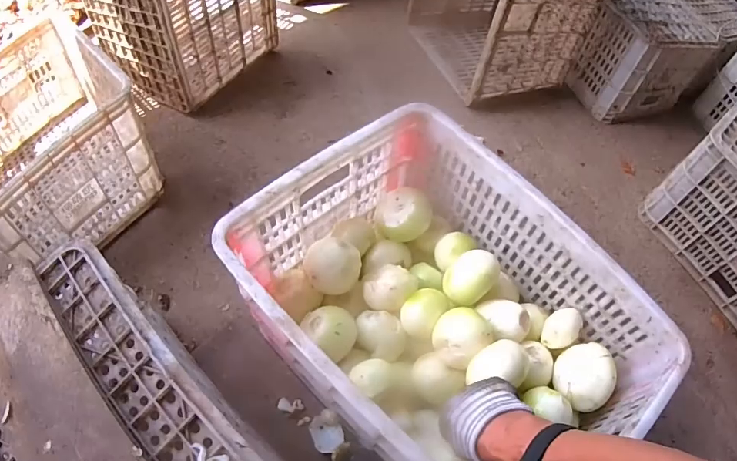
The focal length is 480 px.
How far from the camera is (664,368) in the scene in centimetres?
50.3

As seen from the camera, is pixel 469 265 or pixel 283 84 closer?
pixel 469 265

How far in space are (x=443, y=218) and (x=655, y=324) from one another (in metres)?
0.357

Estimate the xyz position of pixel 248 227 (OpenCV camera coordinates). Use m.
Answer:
(-0.149, -0.008, 0.581)

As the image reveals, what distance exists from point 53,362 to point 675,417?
3.339 ft

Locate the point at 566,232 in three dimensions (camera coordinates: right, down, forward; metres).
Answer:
(0.250, -0.005, 0.571)

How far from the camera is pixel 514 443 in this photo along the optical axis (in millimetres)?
431

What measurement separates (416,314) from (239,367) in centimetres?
31.1

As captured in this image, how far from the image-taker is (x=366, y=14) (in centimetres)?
128.0

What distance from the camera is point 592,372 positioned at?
55.2 cm

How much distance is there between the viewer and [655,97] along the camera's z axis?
1052mm

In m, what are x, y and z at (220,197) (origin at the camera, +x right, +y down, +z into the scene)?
(-0.292, -0.075, 0.916)

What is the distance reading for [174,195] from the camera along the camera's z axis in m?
0.909

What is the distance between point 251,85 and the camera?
1.077 meters

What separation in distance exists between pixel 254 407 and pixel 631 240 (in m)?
0.814

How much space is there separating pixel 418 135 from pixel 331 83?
483 mm

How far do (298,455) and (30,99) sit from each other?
3.439 ft

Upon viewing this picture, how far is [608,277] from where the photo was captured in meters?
0.548

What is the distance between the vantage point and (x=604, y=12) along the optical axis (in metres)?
0.934
